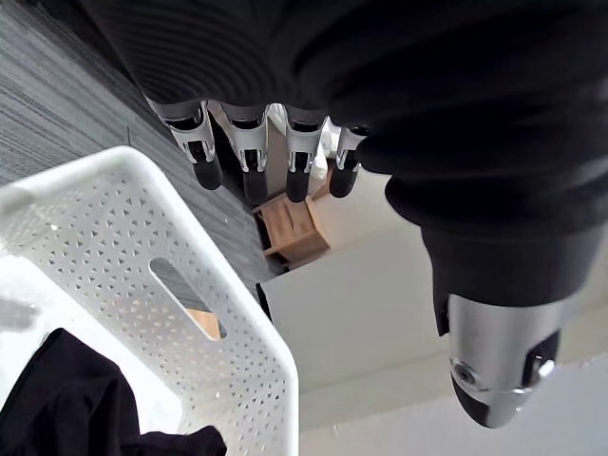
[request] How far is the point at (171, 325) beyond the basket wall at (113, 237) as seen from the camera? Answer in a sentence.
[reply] The additional distance from the camera to the point at (171, 325), beyond the basket wall at (113, 237), is 4.4 cm.
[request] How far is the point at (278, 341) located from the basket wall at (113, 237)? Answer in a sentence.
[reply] The vector from the point at (278, 341) to the basket wall at (113, 237) has a length of 19.4 cm.
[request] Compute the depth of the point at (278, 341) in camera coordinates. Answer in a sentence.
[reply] Judging by eye, the point at (278, 341) is 32.2 cm from the camera.
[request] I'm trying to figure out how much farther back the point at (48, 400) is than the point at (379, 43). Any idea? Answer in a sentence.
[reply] Relative to the point at (379, 43), the point at (48, 400) is further back by 17.6 cm.
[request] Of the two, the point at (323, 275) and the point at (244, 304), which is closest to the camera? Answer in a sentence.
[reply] Of the two, the point at (323, 275) and the point at (244, 304), the one nearest the camera is the point at (244, 304).
